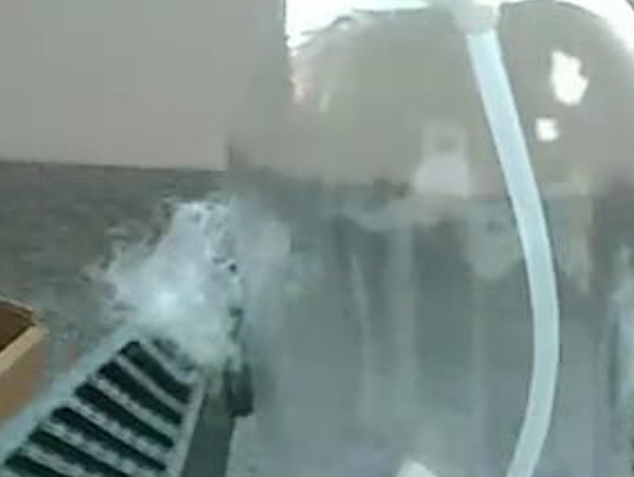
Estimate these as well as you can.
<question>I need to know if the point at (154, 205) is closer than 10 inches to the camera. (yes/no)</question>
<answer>no</answer>
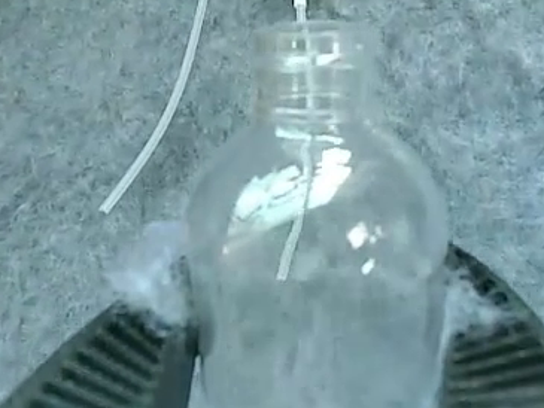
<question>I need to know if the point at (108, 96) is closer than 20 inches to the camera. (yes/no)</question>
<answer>yes</answer>
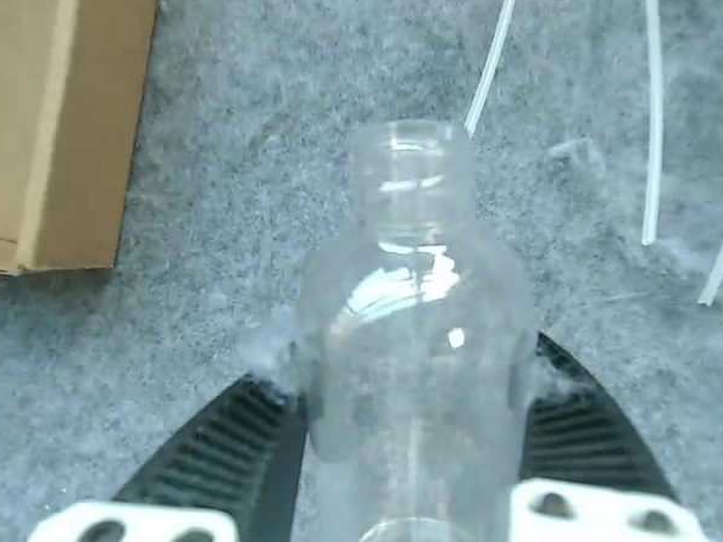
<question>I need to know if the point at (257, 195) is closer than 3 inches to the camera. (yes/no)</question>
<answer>no</answer>
